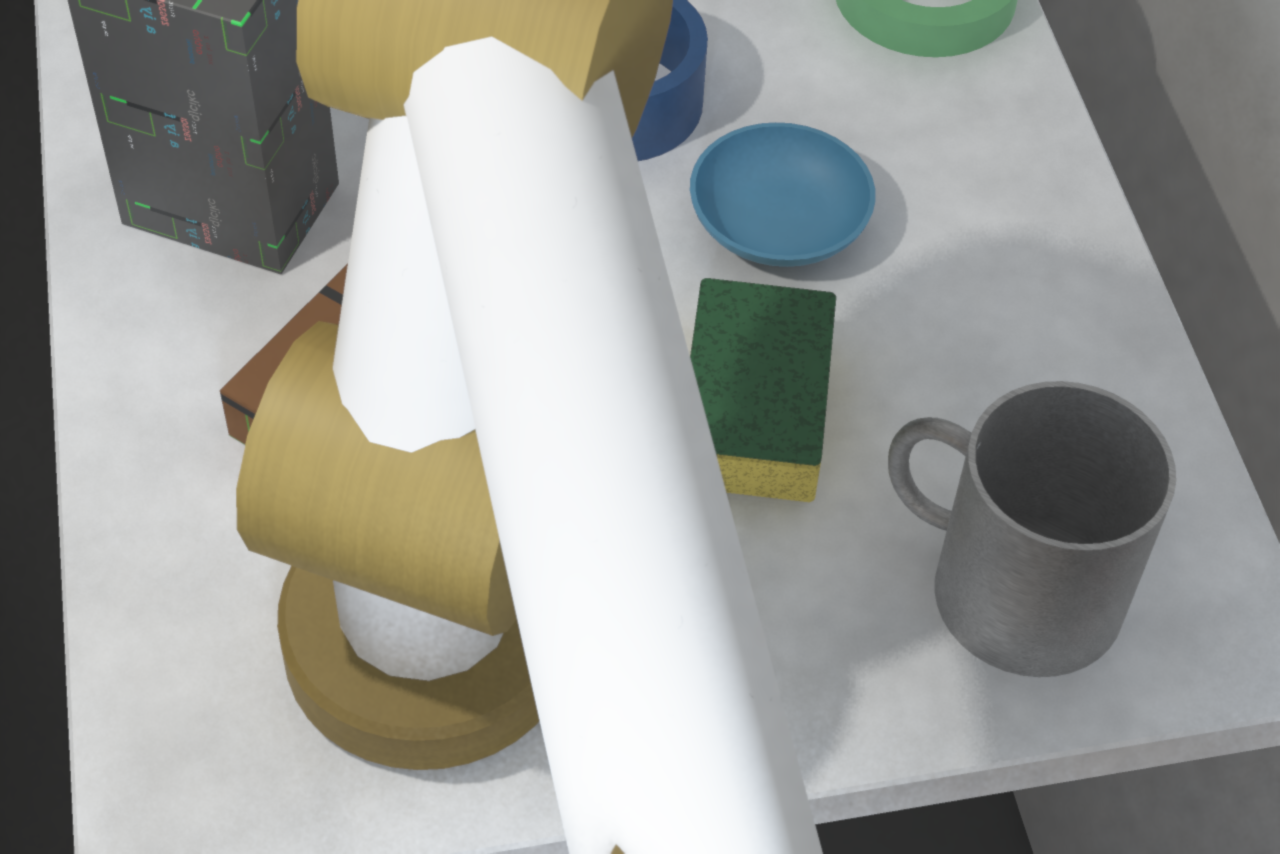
From the lens, the bowl seen at 782,193 is about 116.2 cm away.
From the spot at pixel 1124,479 to the sponge seen at 764,383 it is 17.6 cm.
The depth at the mug seen at 1054,490 is 102.1 cm.
